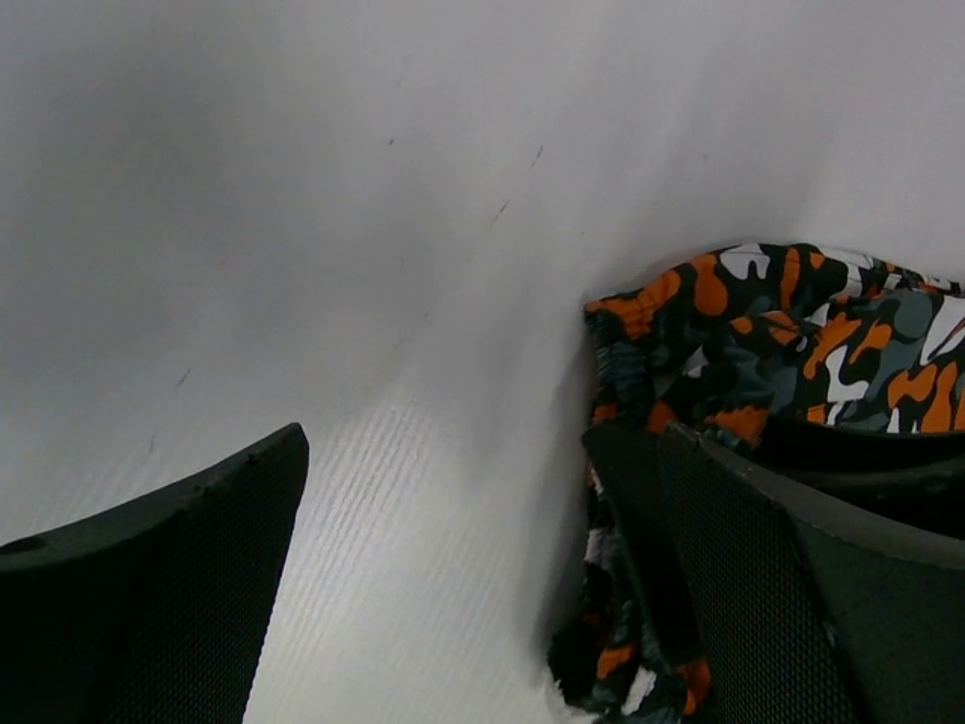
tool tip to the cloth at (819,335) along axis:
0.11 meters
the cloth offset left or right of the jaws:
right 0.15 meters
